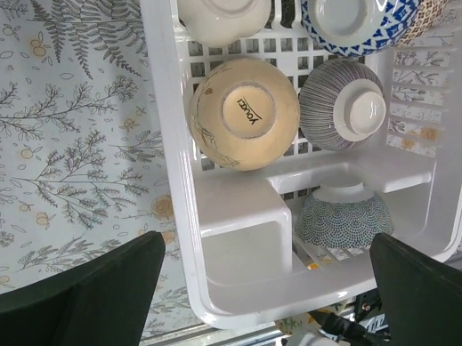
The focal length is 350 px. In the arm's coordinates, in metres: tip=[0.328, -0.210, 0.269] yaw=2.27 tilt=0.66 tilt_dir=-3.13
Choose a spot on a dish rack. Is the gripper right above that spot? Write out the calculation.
Dish rack: at (251, 274)
Spot straight below the gripper: (161, 128)
Gap right in the image ≈ 0.055 m
Gap up in the image ≈ -0.135 m
Image right, in the arm's axes = (cos(yaw), sin(yaw)) = (cos(2.27), sin(2.27)) = (-0.644, 0.765)
Image up, in the arm's axes = (-sin(yaw), cos(yaw)) = (-0.765, -0.644)
Move = gap right × image right + gap up × image up = 0.055 × (-0.644, 0.765) + (-0.135) × (-0.765, -0.644) = (0.068, 0.129) m
New position = tip + move = (0.328, -0.210) + (0.068, 0.129) = (0.396, -0.081) m
Distance to move = √(0.068² + 0.129²) = 0.146 m
Lined up (within 0.02 m)? 0.146 ≥ 0.02, so no
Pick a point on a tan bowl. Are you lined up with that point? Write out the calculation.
Tan bowl: at (246, 108)
Spot straight below the gripper: (161, 128)
Gap right in the image ≈ 0.059 m
Gap up in the image ≈ 0.029 m
Image right, in the arm's axes = (cos(yaw), sin(yaw)) = (cos(2.27), sin(2.27)) = (-0.644, 0.765)
Image up, in the arm's axes = (-sin(yaw), cos(yaw)) = (-0.765, -0.644)
Move = gap right × image right + gap up × image up = 0.059 × (-0.644, 0.765) + 0.029 × (-0.765, -0.644) = (-0.060, 0.026) m
New position = tip + move = (0.328, -0.210) + (-0.060, 0.026) = (0.268, -0.184) m
Distance to move = √((-0.060)² + 0.026²) = 0.065 m
Lined up (within 0.02 m)? 0.065 ≥ 0.02, so no
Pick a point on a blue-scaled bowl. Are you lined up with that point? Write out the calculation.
Blue-scaled bowl: at (356, 14)
Spot straight below the gripper: (161, 128)
Gap right in the image ≈ 0.156 m
Gap up in the image ≈ 0.105 m
Image right, in the arm's axes = (cos(yaw), sin(yaw)) = (cos(2.27), sin(2.27)) = (-0.644, 0.765)
Image up, in the arm's axes = (-sin(yaw), cos(yaw)) = (-0.765, -0.644)
Move = gap right × image right + gap up × image up = 0.156 × (-0.644, 0.765) + 0.105 × (-0.765, -0.644) = (-0.181, 0.052) m
New position = tip + move = (0.328, -0.210) + (-0.181, 0.052) = (0.147, -0.158) m
Distance to move = √((-0.181)² + 0.052²) = 0.188 m
Lined up (within 0.02 m)? 0.188 ≥ 0.02, so no
